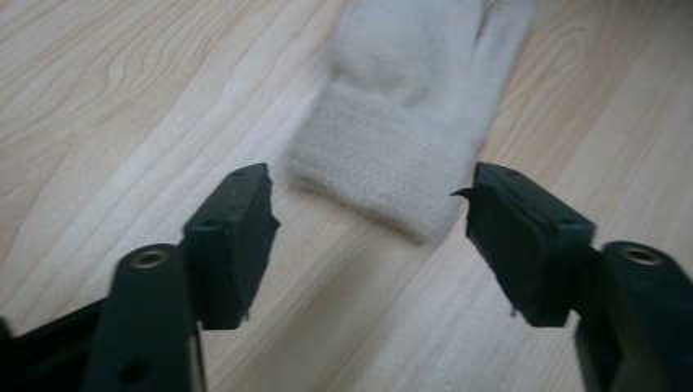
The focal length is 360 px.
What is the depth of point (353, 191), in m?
0.155
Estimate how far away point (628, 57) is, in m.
0.215
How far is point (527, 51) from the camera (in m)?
0.205
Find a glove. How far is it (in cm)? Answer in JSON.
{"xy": [386, 142], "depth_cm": 16.4}
